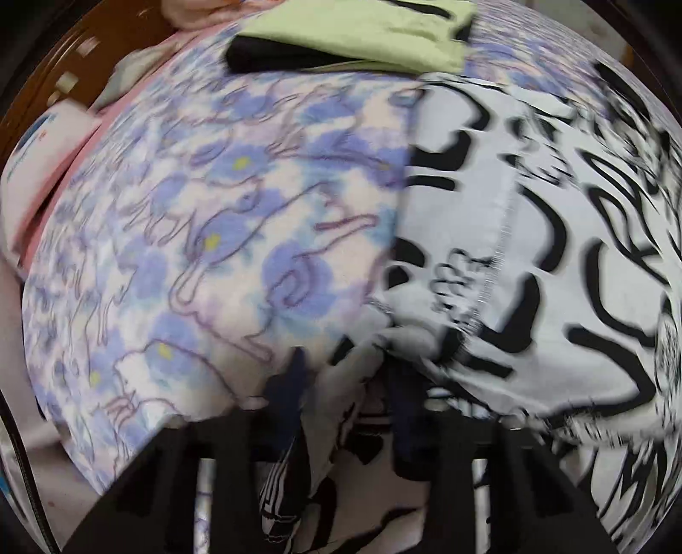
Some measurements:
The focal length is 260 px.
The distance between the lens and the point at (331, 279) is 128 millimetres.
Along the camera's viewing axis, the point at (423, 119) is 140 millimetres out.
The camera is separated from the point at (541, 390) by 85 millimetres.
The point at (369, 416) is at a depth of 109 millimetres.
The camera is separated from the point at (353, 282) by 126 millimetres.
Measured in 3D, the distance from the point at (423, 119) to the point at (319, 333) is 150 millimetres.
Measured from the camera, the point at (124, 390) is 130 millimetres away.
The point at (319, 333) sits 123 millimetres from the camera.
